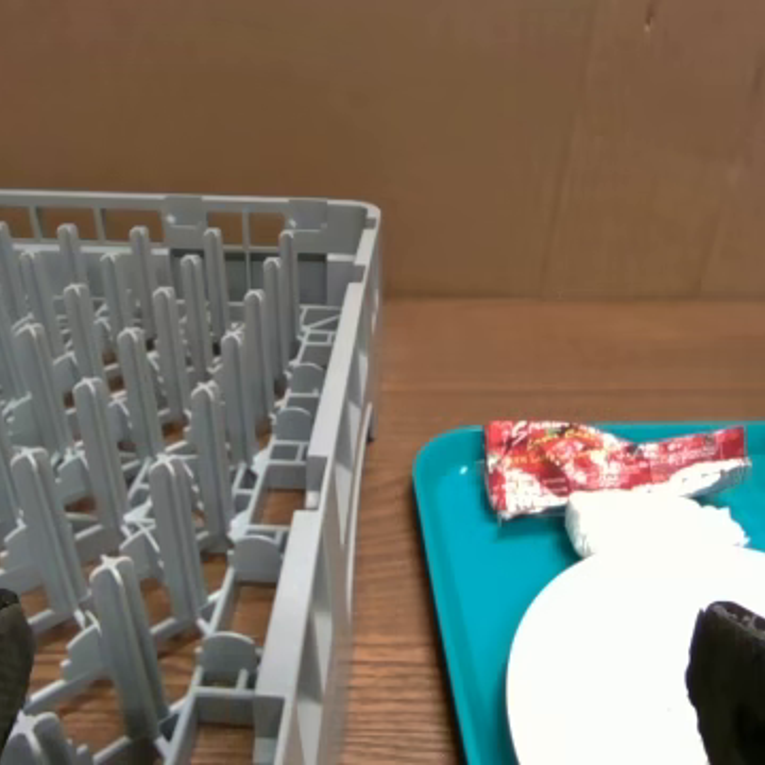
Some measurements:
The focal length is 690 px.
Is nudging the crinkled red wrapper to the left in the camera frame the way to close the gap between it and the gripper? Yes.
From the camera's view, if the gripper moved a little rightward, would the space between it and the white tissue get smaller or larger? Smaller.
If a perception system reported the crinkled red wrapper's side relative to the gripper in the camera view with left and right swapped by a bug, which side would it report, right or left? Left.
